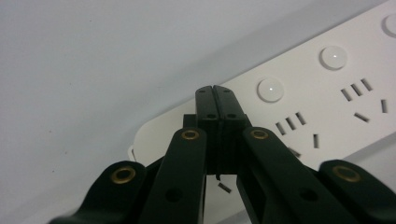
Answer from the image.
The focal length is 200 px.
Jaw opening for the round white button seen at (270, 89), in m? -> Somewhere near 0.015 metres.
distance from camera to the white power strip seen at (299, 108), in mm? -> I'd say 116 millimetres.
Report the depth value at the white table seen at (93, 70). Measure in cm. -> Roughly 17.2 centimetres from the viewpoint.
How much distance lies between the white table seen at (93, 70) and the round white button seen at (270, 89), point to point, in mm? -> I get 143 millimetres.
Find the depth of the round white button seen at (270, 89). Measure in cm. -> Looks like 11.8 centimetres.
